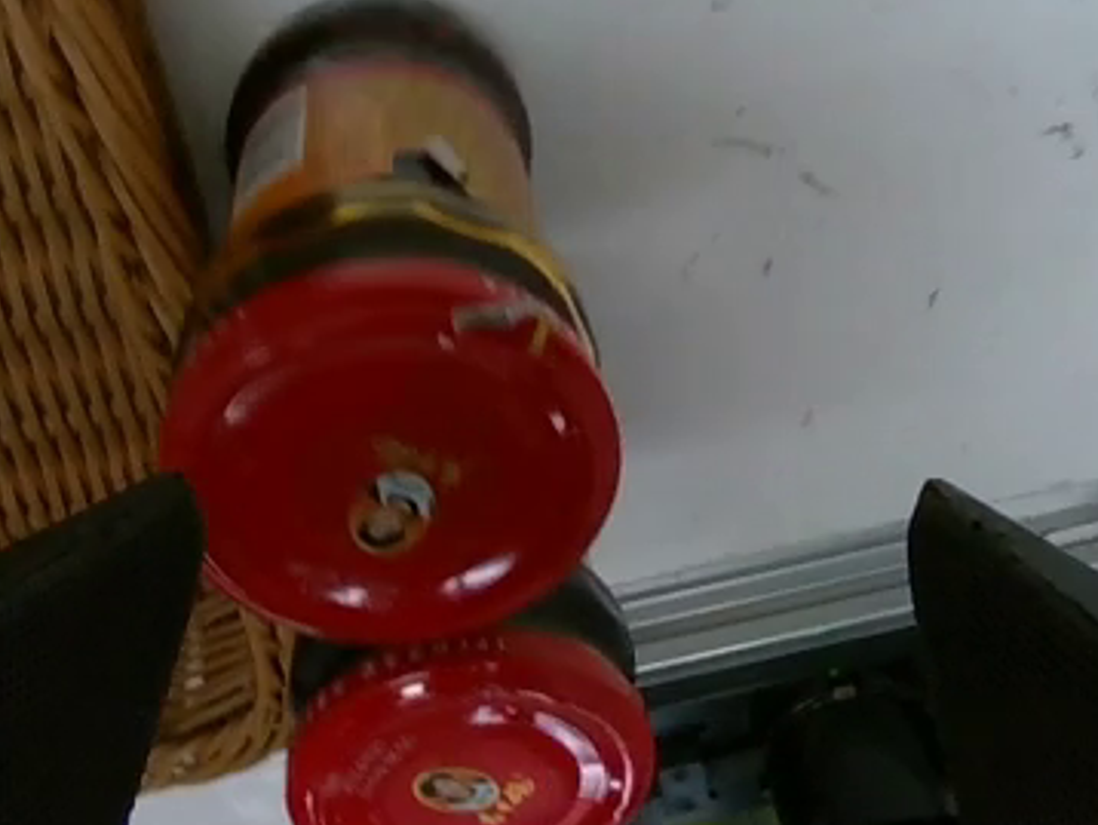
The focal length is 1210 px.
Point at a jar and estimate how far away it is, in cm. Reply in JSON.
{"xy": [394, 433], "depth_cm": 16.4}
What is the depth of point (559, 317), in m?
0.169
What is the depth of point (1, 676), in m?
0.101
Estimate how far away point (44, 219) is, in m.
0.272
